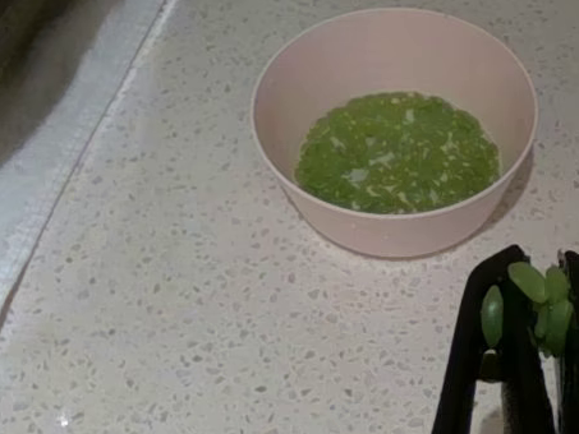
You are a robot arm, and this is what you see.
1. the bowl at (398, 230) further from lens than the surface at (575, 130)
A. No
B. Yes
A
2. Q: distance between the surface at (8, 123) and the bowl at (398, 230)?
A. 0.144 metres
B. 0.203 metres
B
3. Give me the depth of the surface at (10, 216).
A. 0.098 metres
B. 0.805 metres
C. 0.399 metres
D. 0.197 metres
C
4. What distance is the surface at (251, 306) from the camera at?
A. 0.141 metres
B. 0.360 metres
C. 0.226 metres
B
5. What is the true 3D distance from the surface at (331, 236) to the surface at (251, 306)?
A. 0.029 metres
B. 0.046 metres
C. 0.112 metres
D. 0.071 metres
B
